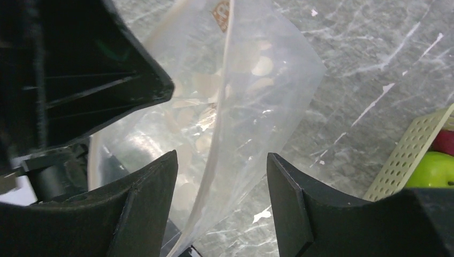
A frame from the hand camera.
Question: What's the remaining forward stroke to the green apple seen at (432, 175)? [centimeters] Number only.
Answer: 6.5

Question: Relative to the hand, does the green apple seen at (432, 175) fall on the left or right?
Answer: right

